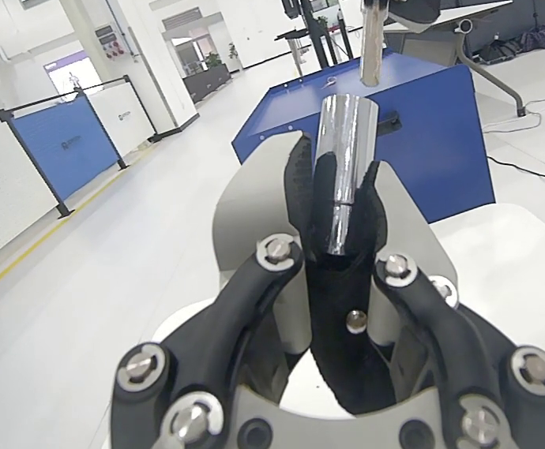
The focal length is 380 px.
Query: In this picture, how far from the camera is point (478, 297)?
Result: I'd say 420 mm.
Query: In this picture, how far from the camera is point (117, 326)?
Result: I'd say 1949 mm.
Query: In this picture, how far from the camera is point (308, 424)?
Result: I'd say 65 mm.
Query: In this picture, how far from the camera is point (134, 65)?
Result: I'd say 5765 mm.
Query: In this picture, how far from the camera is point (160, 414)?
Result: I'd say 73 mm.
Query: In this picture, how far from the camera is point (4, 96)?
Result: I'd say 5810 mm.
